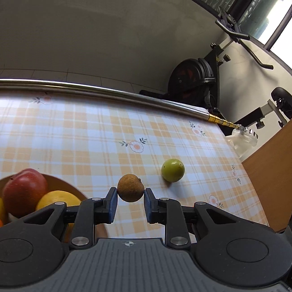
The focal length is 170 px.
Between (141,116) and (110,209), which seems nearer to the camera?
(110,209)

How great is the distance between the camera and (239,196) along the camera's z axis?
41.5cm

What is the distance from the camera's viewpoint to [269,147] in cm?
48.4

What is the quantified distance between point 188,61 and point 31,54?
128.6 centimetres

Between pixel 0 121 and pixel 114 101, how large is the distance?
0.921 ft

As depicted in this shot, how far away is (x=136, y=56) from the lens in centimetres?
130.3

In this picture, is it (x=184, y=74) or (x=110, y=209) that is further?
(x=184, y=74)

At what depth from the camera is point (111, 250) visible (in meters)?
0.05

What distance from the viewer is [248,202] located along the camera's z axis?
41.8cm

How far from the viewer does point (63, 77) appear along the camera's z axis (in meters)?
1.19

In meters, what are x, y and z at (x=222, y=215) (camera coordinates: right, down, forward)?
(0.042, 0.037, 0.078)

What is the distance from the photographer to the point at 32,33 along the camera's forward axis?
827 mm

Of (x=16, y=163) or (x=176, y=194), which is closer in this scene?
(x=16, y=163)

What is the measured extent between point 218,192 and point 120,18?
1285 millimetres

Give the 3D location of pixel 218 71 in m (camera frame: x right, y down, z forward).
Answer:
(0.528, -0.531, 1.043)

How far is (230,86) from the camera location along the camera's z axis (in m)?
1.23

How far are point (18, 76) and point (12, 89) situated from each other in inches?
42.03
